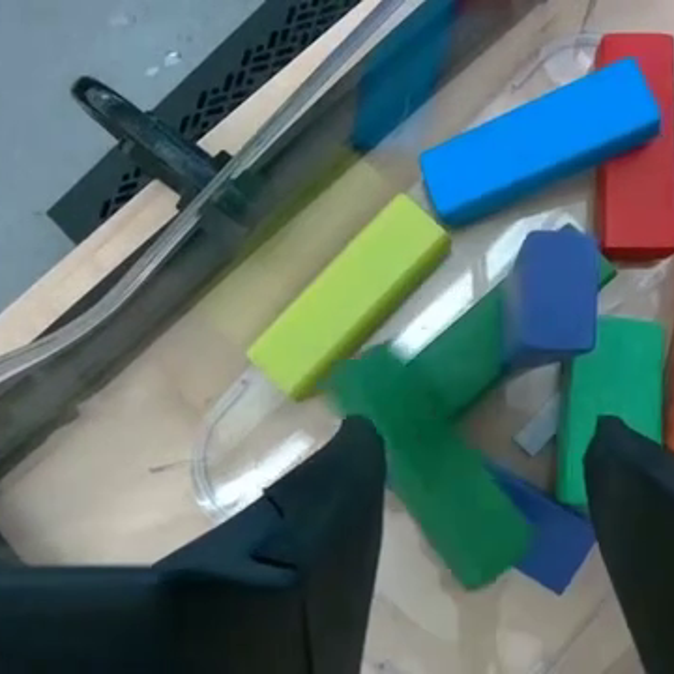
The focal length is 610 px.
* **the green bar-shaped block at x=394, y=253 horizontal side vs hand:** Left
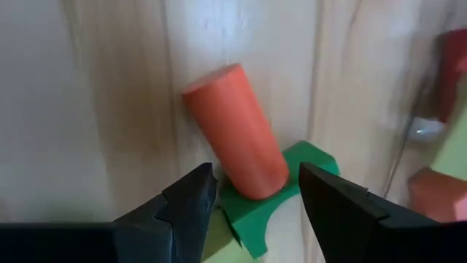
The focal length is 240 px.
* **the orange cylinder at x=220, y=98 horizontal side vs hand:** Left
